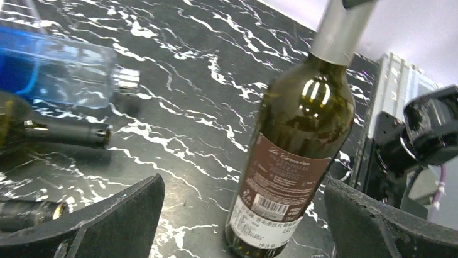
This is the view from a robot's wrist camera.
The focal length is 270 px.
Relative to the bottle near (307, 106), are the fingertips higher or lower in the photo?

lower

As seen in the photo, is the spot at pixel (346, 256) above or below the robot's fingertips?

below

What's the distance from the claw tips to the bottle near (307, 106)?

roughly 0.073 m

